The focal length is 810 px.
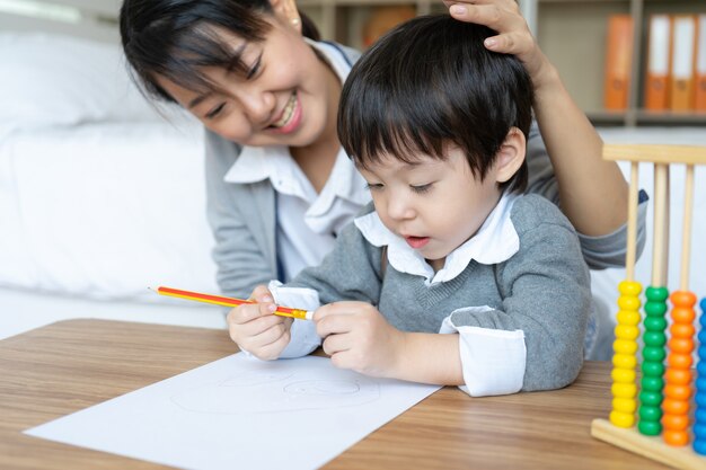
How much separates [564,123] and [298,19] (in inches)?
18.6

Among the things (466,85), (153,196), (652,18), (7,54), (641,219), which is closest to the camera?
(466,85)

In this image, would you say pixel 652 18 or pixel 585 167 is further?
pixel 652 18

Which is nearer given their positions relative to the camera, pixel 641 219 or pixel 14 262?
pixel 641 219

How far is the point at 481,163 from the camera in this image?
72 cm

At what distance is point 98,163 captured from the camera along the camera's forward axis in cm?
141

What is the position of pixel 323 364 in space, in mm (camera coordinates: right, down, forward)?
(-28, 119, 742)

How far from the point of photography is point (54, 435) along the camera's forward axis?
547 mm

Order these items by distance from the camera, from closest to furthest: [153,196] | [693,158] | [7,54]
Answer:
[693,158]
[153,196]
[7,54]

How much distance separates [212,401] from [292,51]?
1.77 feet

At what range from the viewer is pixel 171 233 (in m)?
1.39

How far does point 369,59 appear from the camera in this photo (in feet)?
2.48

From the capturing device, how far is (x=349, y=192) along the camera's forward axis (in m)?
1.11

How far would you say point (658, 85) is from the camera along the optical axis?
281cm

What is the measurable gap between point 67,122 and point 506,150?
1143 millimetres

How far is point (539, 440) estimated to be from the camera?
0.54 m

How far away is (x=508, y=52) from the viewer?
28.4 inches

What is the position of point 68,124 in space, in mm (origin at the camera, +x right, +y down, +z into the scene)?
(-572, -222, 1616)

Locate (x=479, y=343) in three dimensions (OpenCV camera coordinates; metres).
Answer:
(0.10, 0.09, 0.64)

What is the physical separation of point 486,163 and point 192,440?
0.36 meters

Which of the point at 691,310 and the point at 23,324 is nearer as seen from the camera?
the point at 691,310

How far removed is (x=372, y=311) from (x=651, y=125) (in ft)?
8.63

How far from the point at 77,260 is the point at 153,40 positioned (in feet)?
1.89
